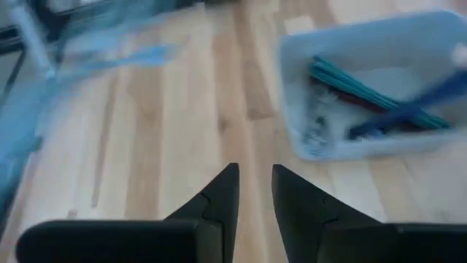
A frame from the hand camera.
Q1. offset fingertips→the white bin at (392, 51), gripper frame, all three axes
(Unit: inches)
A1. Looks like 7 in to the right, 2 in up and 8 in forward.

